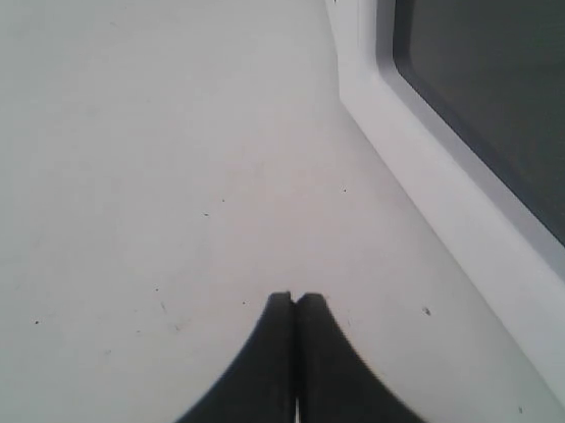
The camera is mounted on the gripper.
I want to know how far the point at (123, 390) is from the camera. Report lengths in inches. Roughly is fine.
10
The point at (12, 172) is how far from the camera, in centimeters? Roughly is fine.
39
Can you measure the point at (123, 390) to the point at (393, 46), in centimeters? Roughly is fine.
25
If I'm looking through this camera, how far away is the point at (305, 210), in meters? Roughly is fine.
0.33
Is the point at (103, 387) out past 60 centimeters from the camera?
no
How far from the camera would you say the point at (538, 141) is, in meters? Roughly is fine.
0.20
